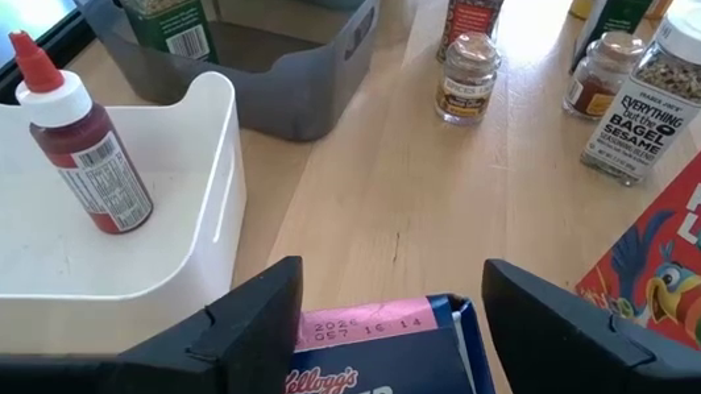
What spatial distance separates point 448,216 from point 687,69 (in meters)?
0.154

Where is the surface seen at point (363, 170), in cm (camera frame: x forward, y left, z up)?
(30.4, -0.9, 1.9)

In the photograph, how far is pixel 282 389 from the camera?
0.089 meters

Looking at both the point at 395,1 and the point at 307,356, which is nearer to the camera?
the point at 307,356

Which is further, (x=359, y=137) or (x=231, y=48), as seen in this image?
(x=231, y=48)

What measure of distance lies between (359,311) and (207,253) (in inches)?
4.16

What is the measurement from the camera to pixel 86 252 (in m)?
0.254

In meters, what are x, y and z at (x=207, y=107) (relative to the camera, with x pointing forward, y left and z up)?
(0.250, 0.084, 0.052)

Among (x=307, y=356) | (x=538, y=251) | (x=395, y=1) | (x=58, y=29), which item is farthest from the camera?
(x=395, y=1)

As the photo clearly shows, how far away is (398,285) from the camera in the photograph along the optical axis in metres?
0.248

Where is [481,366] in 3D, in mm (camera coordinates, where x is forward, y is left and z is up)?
(99, -31, -40)

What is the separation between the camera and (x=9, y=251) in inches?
10.04

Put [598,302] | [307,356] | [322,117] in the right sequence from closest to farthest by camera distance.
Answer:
[307,356]
[598,302]
[322,117]

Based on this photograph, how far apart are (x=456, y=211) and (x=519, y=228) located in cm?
4.1

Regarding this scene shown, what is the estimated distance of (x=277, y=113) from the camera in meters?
0.298

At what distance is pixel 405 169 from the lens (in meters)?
0.305

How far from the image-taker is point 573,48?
404 mm

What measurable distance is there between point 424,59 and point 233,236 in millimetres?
243

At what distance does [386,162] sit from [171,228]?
0.495 feet

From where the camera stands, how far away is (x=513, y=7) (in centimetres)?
45.1

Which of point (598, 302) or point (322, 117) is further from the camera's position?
point (322, 117)

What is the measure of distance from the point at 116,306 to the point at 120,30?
24.1 centimetres

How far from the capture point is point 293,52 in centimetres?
39.3
